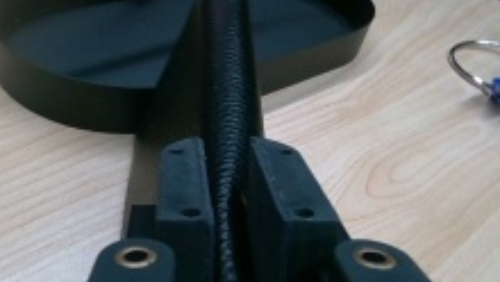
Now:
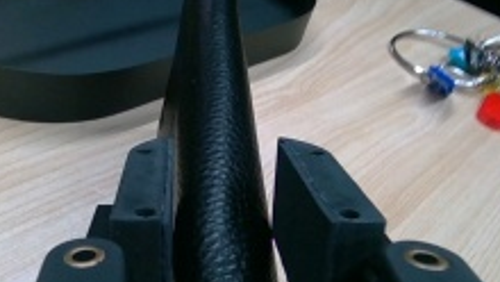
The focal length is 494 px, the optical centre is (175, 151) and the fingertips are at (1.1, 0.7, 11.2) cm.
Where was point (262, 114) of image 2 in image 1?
[324, 126]
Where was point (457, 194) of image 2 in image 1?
out of view
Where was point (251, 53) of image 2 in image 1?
[309, 65]
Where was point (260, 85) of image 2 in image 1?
[320, 96]
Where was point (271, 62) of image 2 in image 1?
[330, 74]
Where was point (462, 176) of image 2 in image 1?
out of view
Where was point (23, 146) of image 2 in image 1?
[98, 156]
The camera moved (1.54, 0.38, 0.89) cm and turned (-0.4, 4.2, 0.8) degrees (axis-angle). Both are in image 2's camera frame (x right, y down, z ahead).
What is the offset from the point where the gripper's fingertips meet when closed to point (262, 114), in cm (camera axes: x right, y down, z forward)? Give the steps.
Match in image 1: (324, 126)
Lens distortion: small
With the camera's turn undone = (324, 126) rotated by (0.4, -4.2, -0.8) degrees = (285, 121)
Disparity in x = 285 - 262 = 23 px
Pixels from centre = 285 - 175 = 110 px
Depth = (focal length · move right - pixels from centre · move ahead) / disparity = (494 · 1.54 - 110 · 0.89) / 23 = (760.76 - 97.9) / 23 = 662.86 / 23 = 28.8 cm
Right of the camera = (x - centre x) · depth / focal length = (262 - 175) · 28.8 / 494 = 5.1 cm
Down from the camera = (y - centre y) · depth / focal length = (114 - 151) · 28.8 / 494 = -2.2 cm
From the fingertips = (right, down, depth) - fingertips = (5.1, -2.2, 28.8) - (1.1, 0.7, 11.2) = (4.0, -2.9, 17.6) cm
Would the fingertips close on that exact spot? no
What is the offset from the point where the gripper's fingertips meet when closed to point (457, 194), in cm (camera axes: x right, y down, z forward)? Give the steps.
Match in image 1: out of view, so can't triangulate
Estimated depth ≈ 27.3 cm
Right of the camera ≈ 15.8 cm
Down from the camera ≈ 2.4 cm
From the fingertips = (right, down, depth) - fingertips = (15.8, 2.4, 27.3) - (1.1, 0.7, 11.2) = (14.7, 1.7, 16.1) cm
Would the fingertips close on that exact spot? no
